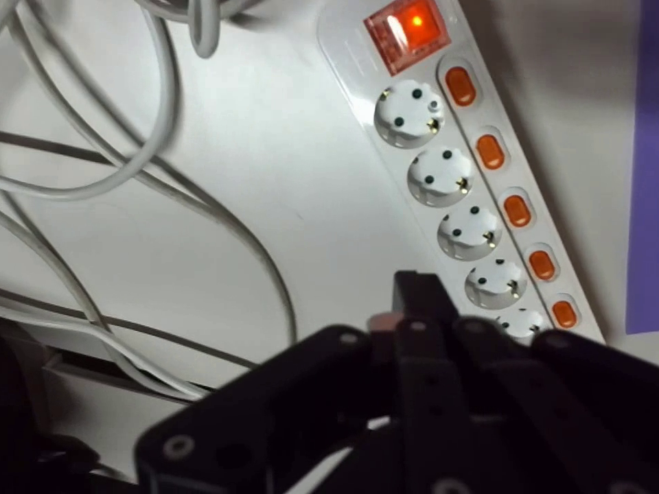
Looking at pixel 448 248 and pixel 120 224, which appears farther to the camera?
pixel 120 224

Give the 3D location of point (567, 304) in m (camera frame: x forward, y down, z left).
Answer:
(0.334, 0.038, -0.157)

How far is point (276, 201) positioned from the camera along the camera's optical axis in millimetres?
361

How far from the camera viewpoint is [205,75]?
32.4 cm

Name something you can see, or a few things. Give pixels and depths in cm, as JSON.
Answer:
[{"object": "strip", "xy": [348, 48], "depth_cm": 27.1}]

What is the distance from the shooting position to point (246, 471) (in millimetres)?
87

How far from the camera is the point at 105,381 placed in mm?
469

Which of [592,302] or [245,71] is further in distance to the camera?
[592,302]

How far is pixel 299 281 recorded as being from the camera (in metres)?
0.39

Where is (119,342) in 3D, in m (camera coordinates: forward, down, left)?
(0.426, 0.081, 0.178)

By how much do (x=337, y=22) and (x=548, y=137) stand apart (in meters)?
0.15

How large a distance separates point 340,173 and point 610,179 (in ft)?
0.57

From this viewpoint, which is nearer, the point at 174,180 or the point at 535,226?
the point at 535,226

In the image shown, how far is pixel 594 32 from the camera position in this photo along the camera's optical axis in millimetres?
288

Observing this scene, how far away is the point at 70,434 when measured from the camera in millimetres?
516

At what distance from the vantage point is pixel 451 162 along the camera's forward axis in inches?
12.26

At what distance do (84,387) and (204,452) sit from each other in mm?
455

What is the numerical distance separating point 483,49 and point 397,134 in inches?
2.75
